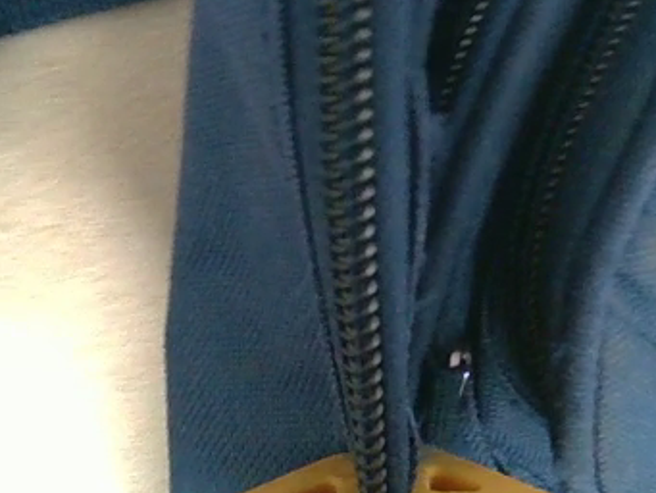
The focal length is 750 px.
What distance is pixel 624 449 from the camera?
15.7 cm

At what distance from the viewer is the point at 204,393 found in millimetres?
122

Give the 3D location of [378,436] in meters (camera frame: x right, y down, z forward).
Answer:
(0.005, 0.019, 0.076)

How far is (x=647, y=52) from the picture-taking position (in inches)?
4.53

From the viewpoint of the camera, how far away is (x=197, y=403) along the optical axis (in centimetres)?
12.4

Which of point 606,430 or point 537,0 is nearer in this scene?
point 537,0

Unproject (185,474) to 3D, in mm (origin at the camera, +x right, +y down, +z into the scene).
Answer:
(-24, 38, 130)

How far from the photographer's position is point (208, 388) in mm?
122

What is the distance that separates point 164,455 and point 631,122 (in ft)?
0.34

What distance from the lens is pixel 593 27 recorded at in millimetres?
117

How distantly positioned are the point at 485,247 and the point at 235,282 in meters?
0.05

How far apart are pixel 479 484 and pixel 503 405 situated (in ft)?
0.22

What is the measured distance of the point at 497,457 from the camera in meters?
0.14

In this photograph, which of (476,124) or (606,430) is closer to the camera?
(476,124)

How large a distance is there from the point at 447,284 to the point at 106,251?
5.9cm

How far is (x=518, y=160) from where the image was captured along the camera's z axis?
0.416ft

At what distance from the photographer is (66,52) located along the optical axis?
0.12m

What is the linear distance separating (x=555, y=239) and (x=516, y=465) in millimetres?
48

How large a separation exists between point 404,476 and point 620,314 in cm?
8.2

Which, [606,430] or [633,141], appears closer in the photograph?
[633,141]

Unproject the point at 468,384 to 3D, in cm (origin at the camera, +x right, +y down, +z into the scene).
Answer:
(2.6, 2.5, 13.9)
